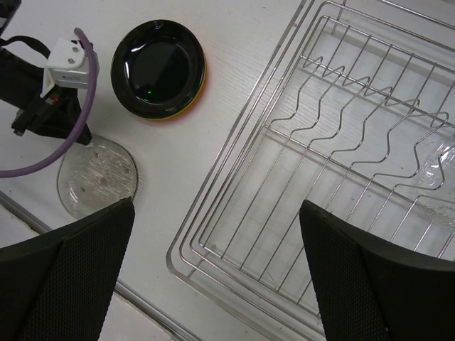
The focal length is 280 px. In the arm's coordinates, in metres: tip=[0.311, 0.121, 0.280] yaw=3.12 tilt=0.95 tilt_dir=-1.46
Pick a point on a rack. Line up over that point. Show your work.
Rack: pixel (342, 121)
Going straight down, the gripper lands at: (257, 195)
Error right in the picture ~ 0.121 m
Error up in the picture ~ 0.107 m
Picture right, in the arm's axes = (cos(yaw), sin(yaw)) = (cos(3.12), sin(3.12)) = (-1.000, 0.022)
Picture up, in the arm's axes = (-sin(yaw), cos(yaw)) = (-0.022, -1.000)
Move = error right * picture right + error up * picture up = 0.121 * (-1.000, 0.022) + 0.107 * (-0.022, -1.000) = (-0.123, -0.104) m
Goal = tip + move = (0.311, 0.121) + (-0.123, -0.104) = (0.188, 0.017) m
Length of the move = sqrt((-0.123)**2 + (-0.104)**2) = 0.161 m
Lined up before the move (within 0.02 m)? 0.161 >= 0.02, so no
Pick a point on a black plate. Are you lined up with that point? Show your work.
Black plate: pixel (158, 70)
Going straight down, the gripper lands at: (257, 195)
Error right in the picture ~ -0.150 m
Error up in the picture ~ 0.191 m
Picture right, in the arm's axes = (cos(yaw), sin(yaw)) = (cos(3.12), sin(3.12)) = (-1.000, 0.022)
Picture up, in the arm's axes = (-sin(yaw), cos(yaw)) = (-0.022, -1.000)
Move = error right * picture right + error up * picture up = -0.150 * (-1.000, 0.022) + 0.191 * (-0.022, -1.000) = (0.146, -0.194) m
Goal = tip + move = (0.311, 0.121) + (0.146, -0.194) = (0.457, -0.073) m
Length of the move = sqrt(0.146**2 + (-0.194)**2) = 0.243 m
Lined up (within 0.02 m)? 0.243 >= 0.02, so no
